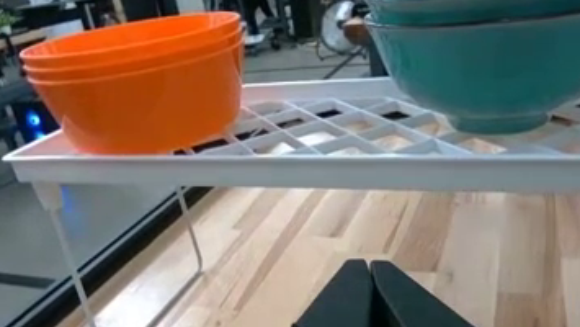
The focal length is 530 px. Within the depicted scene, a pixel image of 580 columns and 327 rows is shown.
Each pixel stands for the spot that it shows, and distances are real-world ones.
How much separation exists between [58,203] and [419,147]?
7.97 inches

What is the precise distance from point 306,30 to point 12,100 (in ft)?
8.38

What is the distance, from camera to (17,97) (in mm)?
3489

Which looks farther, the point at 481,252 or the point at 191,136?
the point at 481,252

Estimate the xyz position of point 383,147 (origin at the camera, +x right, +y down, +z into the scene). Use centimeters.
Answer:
(4.2, -0.7, 23.4)

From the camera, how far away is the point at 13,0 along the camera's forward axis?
361.4 cm

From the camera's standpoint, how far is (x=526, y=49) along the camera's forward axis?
19.9cm

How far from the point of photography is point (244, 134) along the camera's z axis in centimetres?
28.7

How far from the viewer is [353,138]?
0.25m

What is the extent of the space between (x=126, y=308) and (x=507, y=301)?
0.28 m

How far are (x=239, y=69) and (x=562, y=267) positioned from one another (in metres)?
0.27

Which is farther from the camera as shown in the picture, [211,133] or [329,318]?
[211,133]

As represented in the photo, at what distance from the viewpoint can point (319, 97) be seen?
0.34m

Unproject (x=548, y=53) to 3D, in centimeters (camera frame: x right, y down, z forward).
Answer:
(9.9, -4.2, 19.9)

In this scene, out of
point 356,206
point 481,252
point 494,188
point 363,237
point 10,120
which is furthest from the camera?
point 10,120

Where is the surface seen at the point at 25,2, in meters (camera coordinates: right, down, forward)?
(-1.722, -1.045, 3.645)

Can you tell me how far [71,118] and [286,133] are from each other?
10.7 centimetres

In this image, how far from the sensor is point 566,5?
0.19m

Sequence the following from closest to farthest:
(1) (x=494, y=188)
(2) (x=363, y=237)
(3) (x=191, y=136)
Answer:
(1) (x=494, y=188) < (3) (x=191, y=136) < (2) (x=363, y=237)

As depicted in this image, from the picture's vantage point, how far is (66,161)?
27.9 centimetres

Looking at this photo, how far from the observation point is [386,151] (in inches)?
9.07

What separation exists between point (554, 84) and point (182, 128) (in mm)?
173

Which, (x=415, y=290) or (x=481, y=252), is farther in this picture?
(x=481, y=252)
